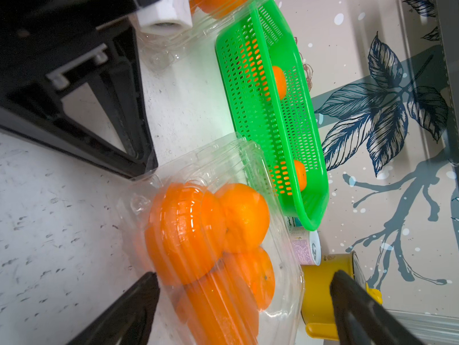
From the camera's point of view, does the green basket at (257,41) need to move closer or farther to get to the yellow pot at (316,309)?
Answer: farther
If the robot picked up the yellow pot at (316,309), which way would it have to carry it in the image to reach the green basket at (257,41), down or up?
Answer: up
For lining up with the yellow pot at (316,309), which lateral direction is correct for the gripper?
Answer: right
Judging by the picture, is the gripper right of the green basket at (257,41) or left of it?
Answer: left
